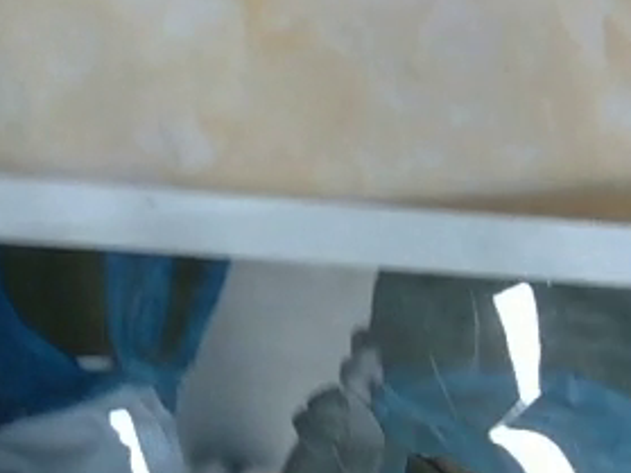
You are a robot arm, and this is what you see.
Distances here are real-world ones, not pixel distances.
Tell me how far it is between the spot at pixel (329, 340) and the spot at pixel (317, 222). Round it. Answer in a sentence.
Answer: That's roughly 0.03 metres.
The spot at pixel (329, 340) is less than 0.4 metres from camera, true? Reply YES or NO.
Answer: YES
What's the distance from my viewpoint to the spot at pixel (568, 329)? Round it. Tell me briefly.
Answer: Close to 0.28 metres.
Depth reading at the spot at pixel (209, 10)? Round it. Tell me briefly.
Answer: 0.27 metres.
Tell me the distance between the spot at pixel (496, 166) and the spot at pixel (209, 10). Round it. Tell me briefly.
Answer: Roughly 0.09 metres in a straight line.
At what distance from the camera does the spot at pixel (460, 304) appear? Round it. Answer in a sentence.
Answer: That's 0.27 metres.
